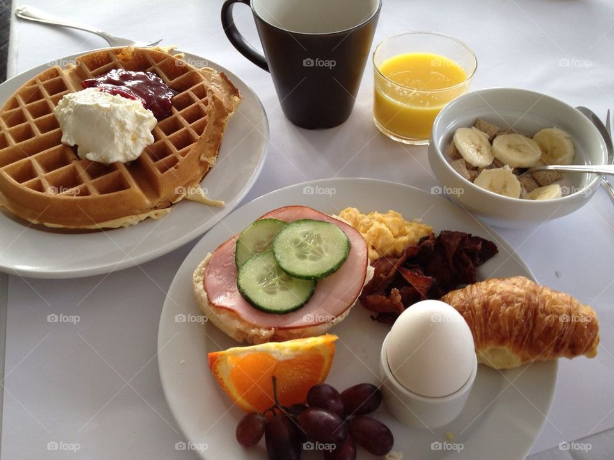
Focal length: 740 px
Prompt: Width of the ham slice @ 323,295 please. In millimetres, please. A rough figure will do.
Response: About 103 mm, judging by the image.

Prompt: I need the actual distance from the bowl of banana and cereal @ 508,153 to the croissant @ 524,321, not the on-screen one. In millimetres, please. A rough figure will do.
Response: My estimate is 144 mm.

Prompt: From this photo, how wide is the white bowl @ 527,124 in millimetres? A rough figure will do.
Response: 124 mm, roughly.

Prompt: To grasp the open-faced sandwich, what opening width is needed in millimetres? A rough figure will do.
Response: I'd estimate 113 mm.

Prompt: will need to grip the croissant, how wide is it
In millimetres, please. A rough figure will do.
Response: Roughly 52 mm.

